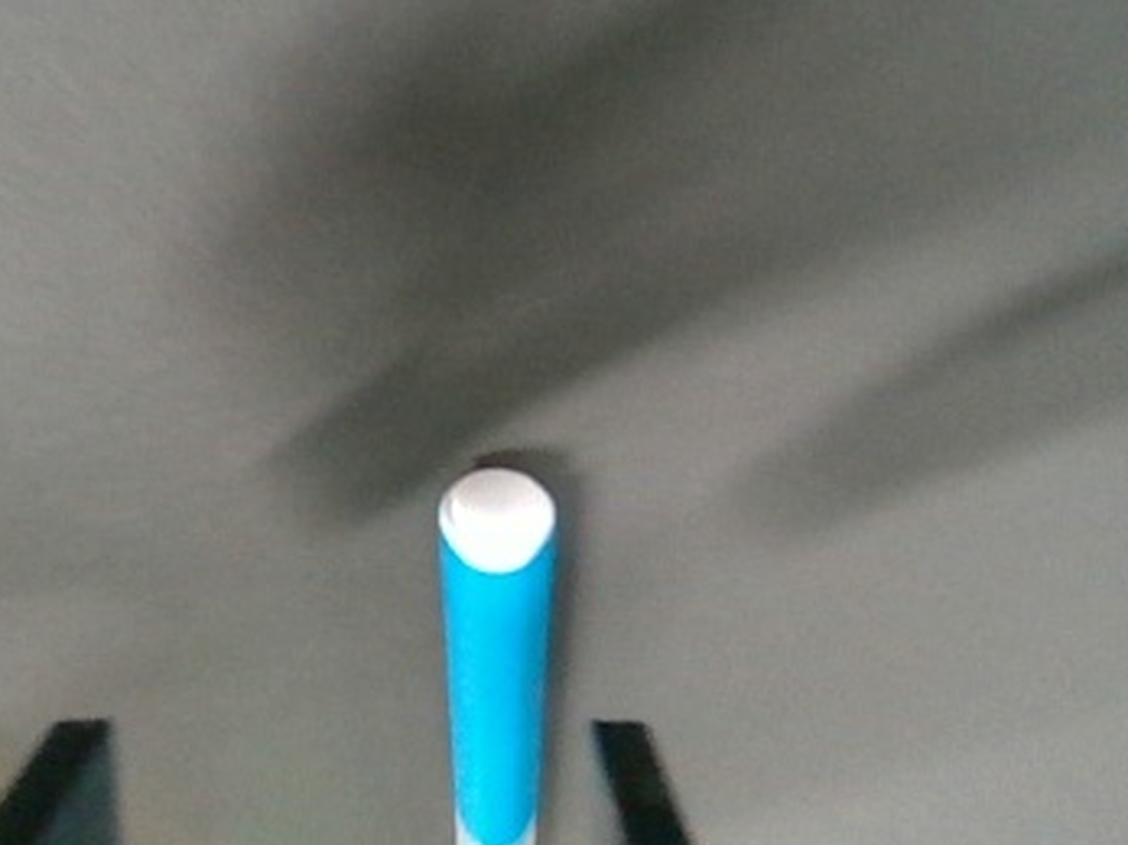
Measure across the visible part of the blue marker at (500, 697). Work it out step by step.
Physical size ≈ 1.4 cm
Opposite edges: (450, 697), (544, 697)
Apparent size = 544 - 450 = 94 px
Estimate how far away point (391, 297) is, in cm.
14.3
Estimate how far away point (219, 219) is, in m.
0.136
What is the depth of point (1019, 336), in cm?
14.2
